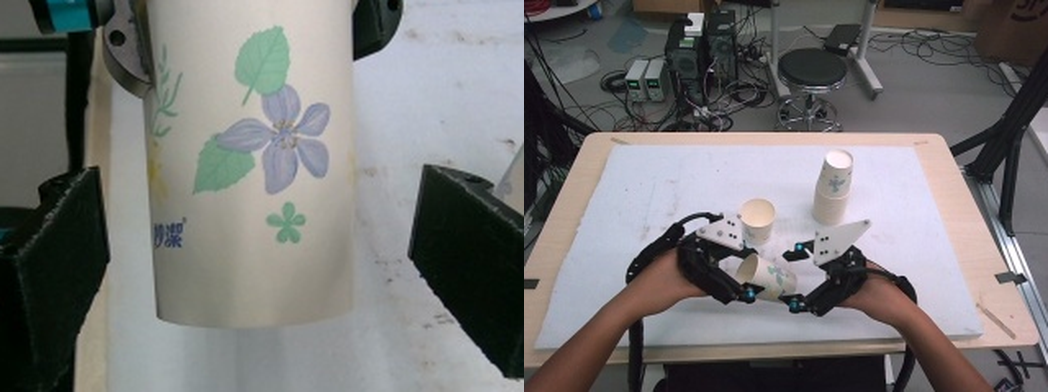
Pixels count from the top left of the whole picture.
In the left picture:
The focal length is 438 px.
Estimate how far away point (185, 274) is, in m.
0.103
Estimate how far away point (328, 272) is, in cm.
10.2
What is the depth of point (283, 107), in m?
0.092
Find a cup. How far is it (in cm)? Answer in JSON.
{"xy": [252, 157], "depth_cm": 9.2}
